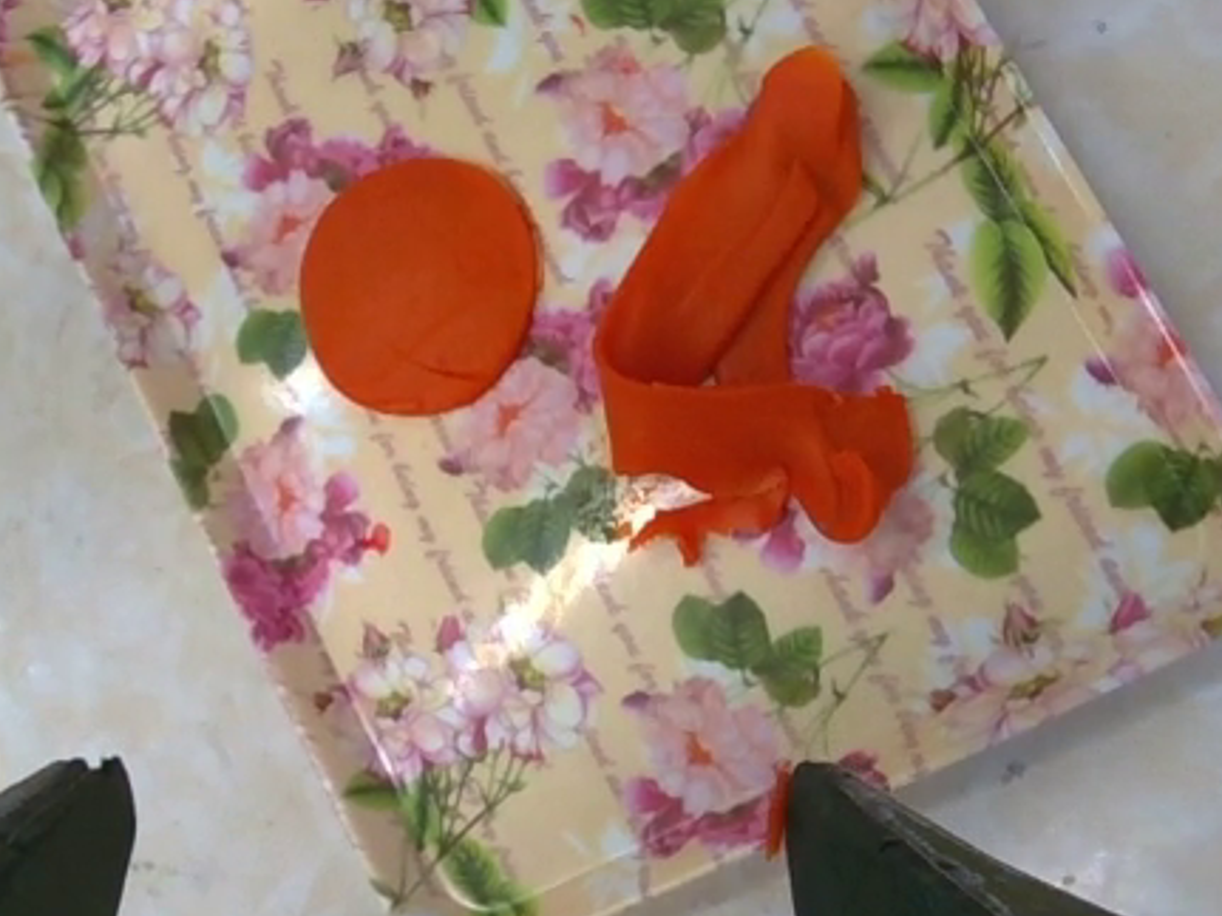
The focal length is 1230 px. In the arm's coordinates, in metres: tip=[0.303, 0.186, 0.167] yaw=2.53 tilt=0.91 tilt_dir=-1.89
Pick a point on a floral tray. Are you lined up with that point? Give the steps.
Floral tray: pixel (554, 690)
Going straight down, the gripper lands at: (673, 702)
Offset right in the picture: about -0.030 m
Offset up in the picture: about 0.002 m
Picture right, in the arm's axes = (cos(yaw), sin(yaw)) = (cos(2.53), sin(2.53)) = (-0.819, 0.574)
Picture up, in the arm's axes = (-sin(yaw), cos(yaw)) = (-0.574, -0.819)
Move = offset right * picture right + offset up * picture up = -0.030 * (-0.819, 0.574) + 0.002 * (-0.574, -0.819) = (0.023, -0.019) m
Goal = tip + move = (0.303, 0.186) + (0.023, -0.019) = (0.326, 0.167) m
Distance to move = sqrt(0.023^2 + (-0.019)^2) = 0.030 m
Lined up (within 0.02 m)? 0.030 >= 0.02, so no
